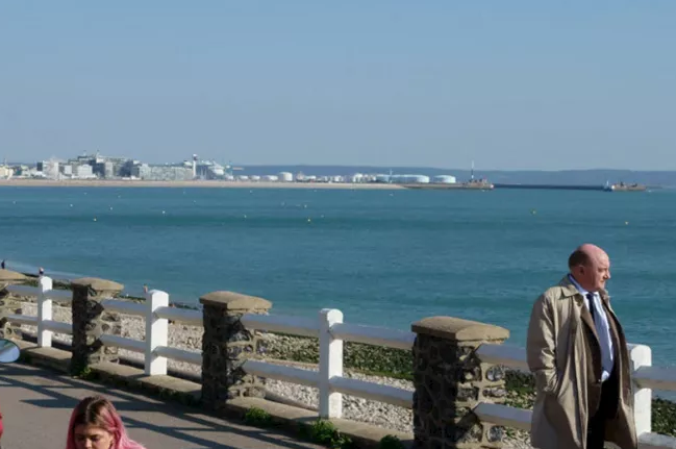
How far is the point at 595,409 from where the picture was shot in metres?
8.60

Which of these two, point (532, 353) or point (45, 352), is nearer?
point (532, 353)

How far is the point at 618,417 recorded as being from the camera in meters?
8.68

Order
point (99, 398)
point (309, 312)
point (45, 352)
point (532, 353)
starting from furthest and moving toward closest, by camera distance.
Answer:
point (309, 312) → point (45, 352) → point (532, 353) → point (99, 398)

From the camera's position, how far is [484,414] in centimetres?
1072

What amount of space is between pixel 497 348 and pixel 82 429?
15.5ft

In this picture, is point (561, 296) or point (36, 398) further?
point (36, 398)

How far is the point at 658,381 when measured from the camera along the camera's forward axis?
9451 millimetres

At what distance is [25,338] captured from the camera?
2272 cm

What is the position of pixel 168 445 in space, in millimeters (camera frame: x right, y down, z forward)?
(-1472, 1915, 12219)

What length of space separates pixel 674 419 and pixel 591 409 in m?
17.6

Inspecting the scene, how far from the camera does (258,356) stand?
15.4 meters

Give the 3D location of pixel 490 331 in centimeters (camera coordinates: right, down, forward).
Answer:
(116, 82, 1076)

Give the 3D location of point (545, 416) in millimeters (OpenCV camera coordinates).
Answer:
(1240, 1147, 8455)

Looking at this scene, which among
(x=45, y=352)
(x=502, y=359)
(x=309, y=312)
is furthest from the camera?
(x=309, y=312)

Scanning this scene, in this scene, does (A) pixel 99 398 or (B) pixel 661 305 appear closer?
(A) pixel 99 398

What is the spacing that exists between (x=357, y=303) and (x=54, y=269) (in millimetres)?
23535

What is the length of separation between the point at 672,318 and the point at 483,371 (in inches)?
1741

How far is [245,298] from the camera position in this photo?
1462 centimetres

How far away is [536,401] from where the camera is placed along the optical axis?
848 cm

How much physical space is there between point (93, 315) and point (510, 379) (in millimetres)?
14210

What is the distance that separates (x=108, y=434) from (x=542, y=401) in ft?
9.67

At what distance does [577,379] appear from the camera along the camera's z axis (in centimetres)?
840
